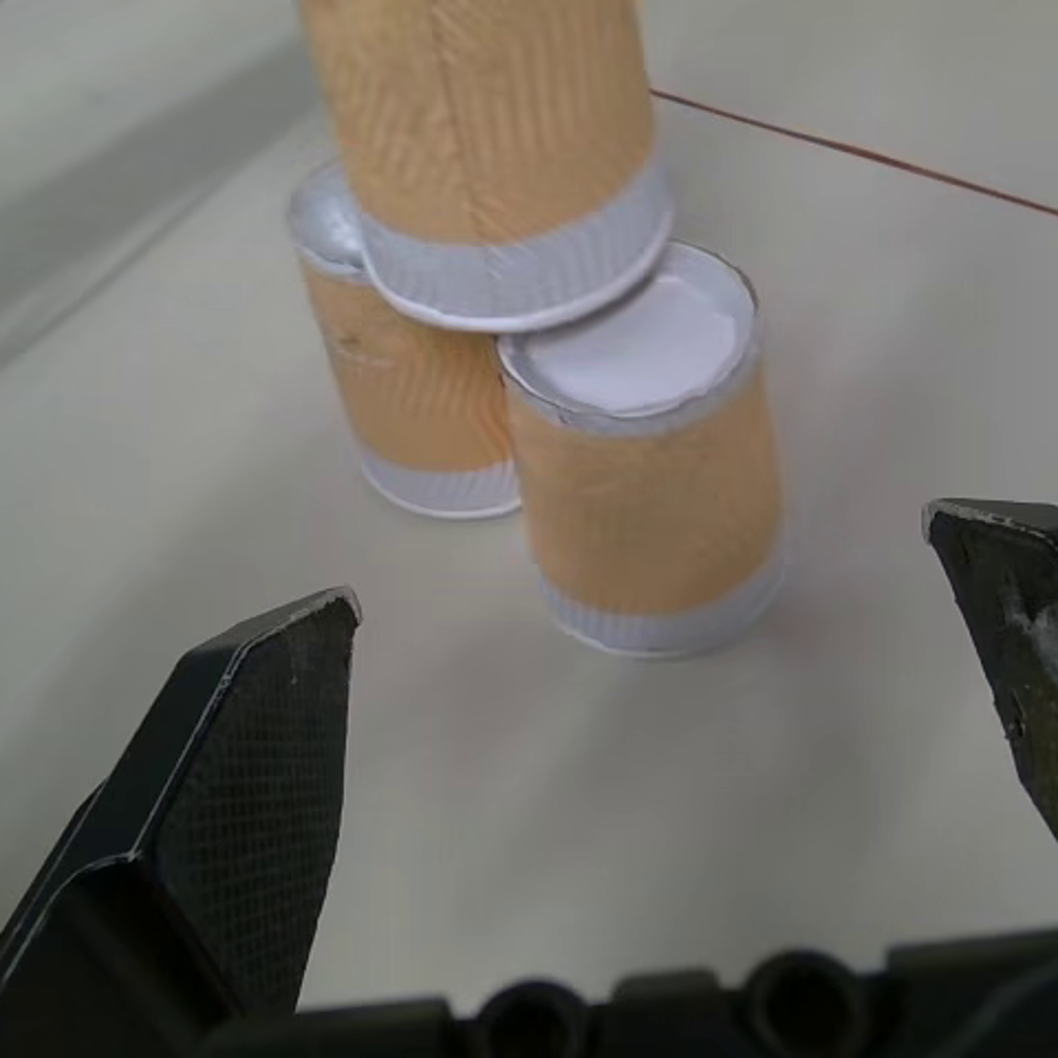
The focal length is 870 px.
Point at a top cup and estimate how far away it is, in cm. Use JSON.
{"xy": [497, 133], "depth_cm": 14.7}
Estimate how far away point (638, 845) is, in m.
0.191
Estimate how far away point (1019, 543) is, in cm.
8.1
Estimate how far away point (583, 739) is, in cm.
20.5
